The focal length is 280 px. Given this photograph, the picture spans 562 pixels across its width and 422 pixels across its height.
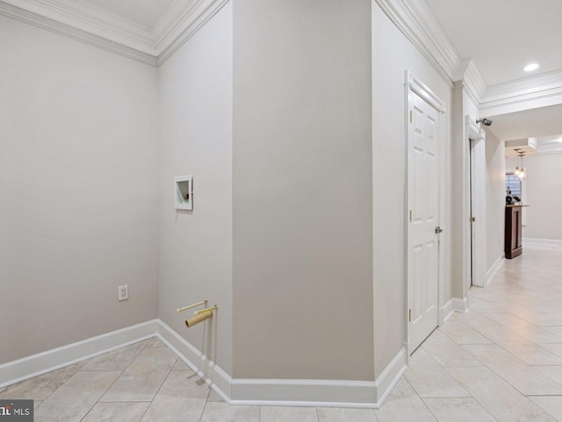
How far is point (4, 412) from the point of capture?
165 cm

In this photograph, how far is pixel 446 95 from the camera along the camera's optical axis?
2.92 meters

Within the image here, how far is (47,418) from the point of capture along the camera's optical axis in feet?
5.16

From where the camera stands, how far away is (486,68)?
3.21 meters

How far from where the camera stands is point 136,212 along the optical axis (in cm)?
250

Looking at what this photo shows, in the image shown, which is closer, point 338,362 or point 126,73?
point 338,362

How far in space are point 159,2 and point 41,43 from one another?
2.97 ft

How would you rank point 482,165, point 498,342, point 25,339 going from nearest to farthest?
point 25,339, point 498,342, point 482,165

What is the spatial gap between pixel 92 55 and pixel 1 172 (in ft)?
3.68

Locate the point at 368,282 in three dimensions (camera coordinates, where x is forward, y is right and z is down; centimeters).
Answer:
(164, 52, 42)

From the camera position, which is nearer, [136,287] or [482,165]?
[136,287]

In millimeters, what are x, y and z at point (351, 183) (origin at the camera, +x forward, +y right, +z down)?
(1637, 416, -163)

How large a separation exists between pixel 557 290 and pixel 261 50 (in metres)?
4.95

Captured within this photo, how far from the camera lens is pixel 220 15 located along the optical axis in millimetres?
1808

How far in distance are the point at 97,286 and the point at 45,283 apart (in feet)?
1.10

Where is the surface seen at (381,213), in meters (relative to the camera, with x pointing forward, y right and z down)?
(1.76, 0.64, 0.02)

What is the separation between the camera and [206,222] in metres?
1.96

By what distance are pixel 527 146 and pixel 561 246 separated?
122 inches

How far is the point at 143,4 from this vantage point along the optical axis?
7.01 ft

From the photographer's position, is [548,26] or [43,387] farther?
[548,26]

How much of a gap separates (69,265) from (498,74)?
4.92m

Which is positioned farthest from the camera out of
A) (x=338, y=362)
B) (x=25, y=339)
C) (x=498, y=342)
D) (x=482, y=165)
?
(x=482, y=165)

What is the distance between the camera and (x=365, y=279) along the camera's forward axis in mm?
1644
